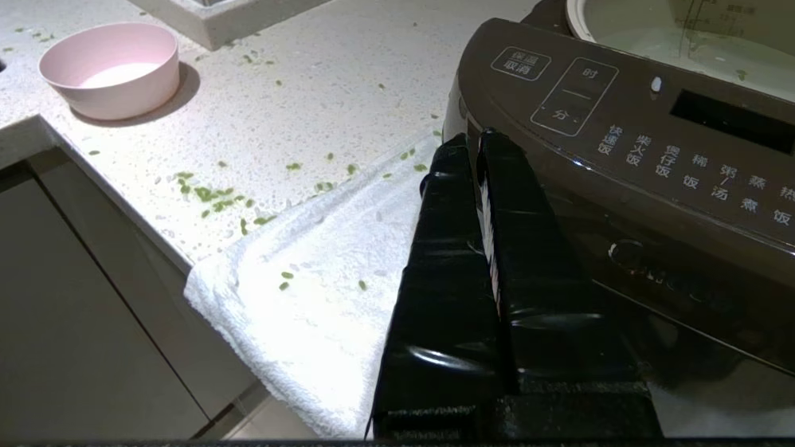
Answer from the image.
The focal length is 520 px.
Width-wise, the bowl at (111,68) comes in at 0.118 m.
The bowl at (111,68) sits 0.543 m from the camera.
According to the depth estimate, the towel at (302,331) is 0.331 m from the camera.
